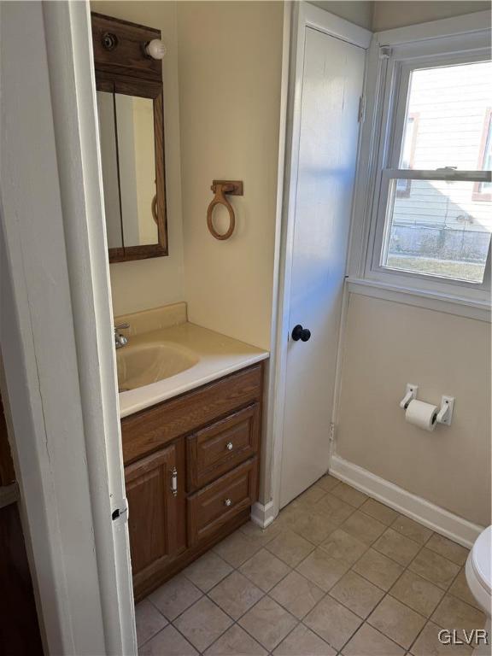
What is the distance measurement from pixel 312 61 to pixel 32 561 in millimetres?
1650

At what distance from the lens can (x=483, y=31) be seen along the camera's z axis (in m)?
1.58

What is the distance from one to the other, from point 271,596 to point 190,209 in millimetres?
1574

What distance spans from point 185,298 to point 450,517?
5.04 feet

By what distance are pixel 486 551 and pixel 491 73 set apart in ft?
5.33

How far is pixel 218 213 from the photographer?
1.85 m

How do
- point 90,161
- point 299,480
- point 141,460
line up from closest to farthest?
1. point 90,161
2. point 141,460
3. point 299,480

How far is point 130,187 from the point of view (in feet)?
5.80

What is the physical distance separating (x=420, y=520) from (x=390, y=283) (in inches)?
43.7

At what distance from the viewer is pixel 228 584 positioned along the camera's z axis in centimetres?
179

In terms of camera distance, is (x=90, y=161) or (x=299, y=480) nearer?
(x=90, y=161)

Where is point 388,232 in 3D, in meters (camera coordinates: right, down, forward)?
(0.63, -0.42, 2.02)

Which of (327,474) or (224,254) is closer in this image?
(224,254)

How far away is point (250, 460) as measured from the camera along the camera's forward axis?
6.37 ft

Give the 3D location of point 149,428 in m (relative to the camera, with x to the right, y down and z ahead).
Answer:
(-0.31, 0.32, 1.47)

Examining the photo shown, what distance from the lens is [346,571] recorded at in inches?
73.2

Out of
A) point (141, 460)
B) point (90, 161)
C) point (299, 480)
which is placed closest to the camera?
point (90, 161)

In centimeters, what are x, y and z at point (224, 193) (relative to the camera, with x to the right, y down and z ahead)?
(-8, -51, 175)

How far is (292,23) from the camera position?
1.48 metres

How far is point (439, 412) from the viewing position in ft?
6.34

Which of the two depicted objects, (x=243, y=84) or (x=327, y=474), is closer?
(x=243, y=84)

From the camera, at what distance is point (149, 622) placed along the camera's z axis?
5.35ft

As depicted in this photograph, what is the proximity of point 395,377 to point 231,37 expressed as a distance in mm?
1518
